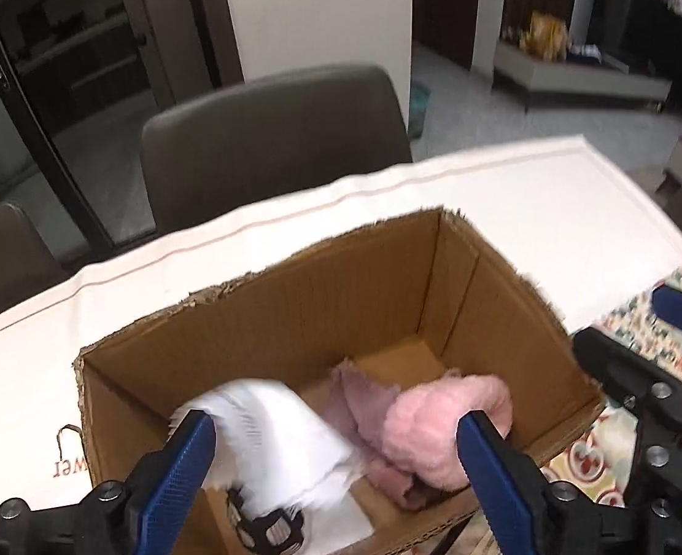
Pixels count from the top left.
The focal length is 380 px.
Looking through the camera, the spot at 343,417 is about 0.255m away.
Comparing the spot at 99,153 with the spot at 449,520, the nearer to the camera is the spot at 449,520.
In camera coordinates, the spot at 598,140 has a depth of 1.894m.
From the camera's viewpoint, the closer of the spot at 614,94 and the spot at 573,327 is the spot at 573,327.
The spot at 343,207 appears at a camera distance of 0.442m.
